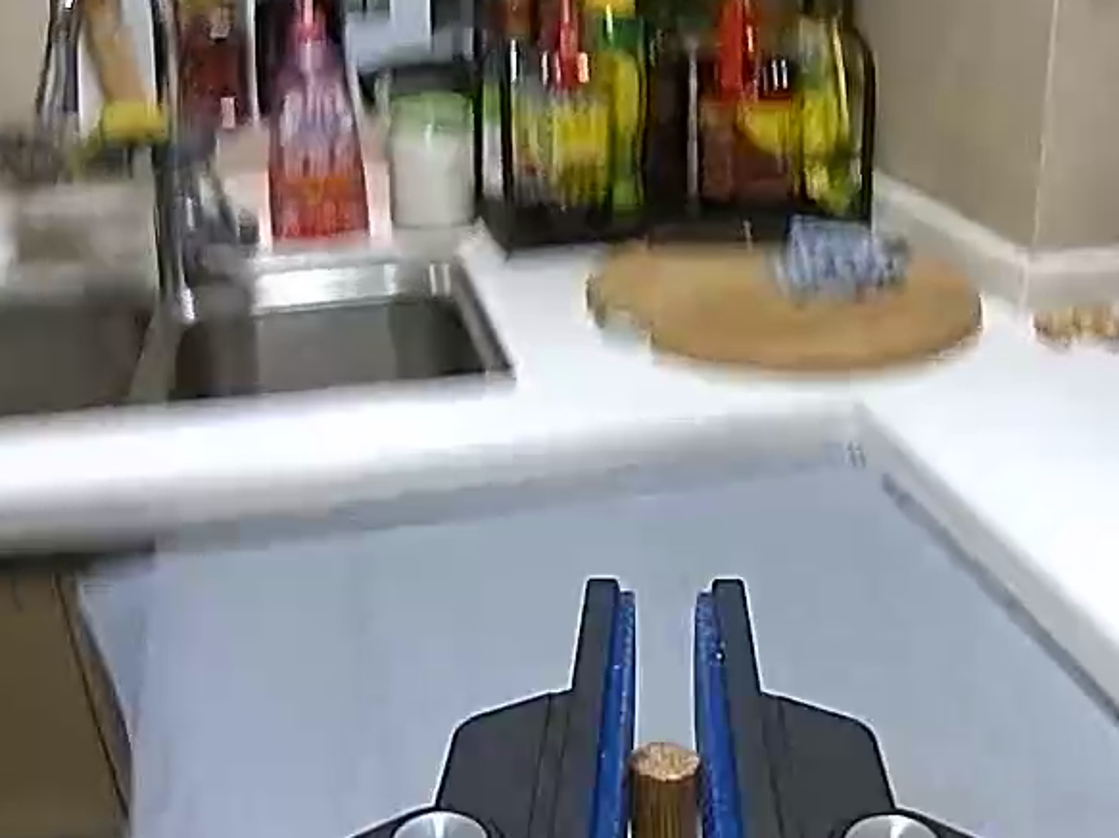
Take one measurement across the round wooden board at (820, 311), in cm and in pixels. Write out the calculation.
Actual size ~ 33.4 cm
Edges: (589, 303), (978, 317)
Apparent size = sqrt((978 - 589)**2 + (317 - 303)**2) = 389 px
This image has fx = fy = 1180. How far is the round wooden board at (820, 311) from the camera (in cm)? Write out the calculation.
Depth = focal length * actual size / apparent size = 1180 * 33.4 / 389 = 101.3 cm
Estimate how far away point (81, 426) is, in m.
0.780
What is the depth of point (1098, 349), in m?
0.963
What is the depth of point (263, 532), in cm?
74.6
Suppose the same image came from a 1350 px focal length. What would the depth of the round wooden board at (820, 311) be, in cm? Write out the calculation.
Depth = focal length * actual size / apparent size = 1350 * 33.4 / 389 = 115.9 cm
